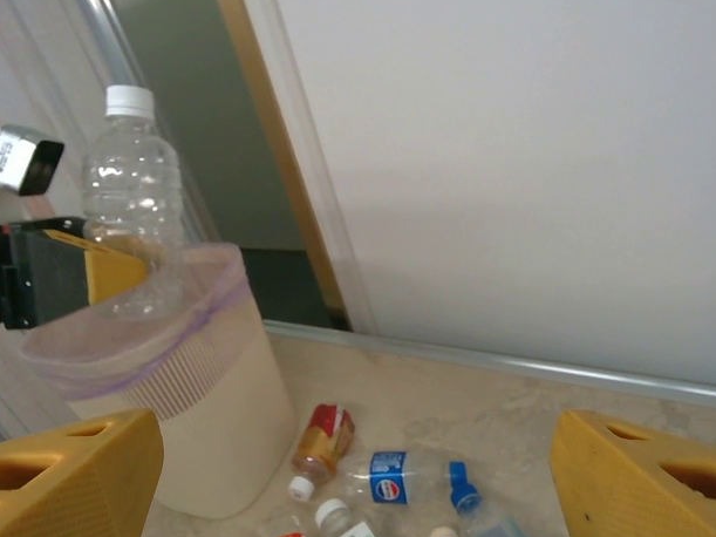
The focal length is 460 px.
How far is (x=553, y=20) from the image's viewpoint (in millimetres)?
527

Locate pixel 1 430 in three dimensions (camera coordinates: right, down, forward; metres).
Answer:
(-0.545, 0.248, 0.695)

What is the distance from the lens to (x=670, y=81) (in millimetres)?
502

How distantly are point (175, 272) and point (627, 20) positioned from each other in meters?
0.527

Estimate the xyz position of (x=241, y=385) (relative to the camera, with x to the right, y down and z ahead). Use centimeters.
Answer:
(-14.5, 14.5, 57.4)

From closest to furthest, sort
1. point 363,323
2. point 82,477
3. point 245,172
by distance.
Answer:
1. point 82,477
2. point 363,323
3. point 245,172

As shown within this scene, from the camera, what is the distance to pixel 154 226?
1.092 ft

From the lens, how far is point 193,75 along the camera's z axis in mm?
2795

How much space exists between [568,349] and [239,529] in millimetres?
563

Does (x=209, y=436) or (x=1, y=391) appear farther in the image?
(x=1, y=391)

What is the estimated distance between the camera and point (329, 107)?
750 millimetres

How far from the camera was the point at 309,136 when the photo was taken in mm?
802

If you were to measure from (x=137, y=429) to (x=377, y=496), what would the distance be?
536 millimetres

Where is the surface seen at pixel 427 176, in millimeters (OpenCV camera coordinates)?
(108, -144, 723)

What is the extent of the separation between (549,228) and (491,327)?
0.742 ft

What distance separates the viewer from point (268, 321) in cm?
104.7

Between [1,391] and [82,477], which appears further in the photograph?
[1,391]

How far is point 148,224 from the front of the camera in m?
0.331

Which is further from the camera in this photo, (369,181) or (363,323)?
(363,323)

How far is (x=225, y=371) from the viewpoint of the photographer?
0.546 meters

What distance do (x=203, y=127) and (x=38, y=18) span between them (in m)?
2.412

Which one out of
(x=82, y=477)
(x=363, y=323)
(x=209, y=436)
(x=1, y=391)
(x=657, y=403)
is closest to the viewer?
(x=82, y=477)

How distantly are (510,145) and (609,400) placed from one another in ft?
1.216
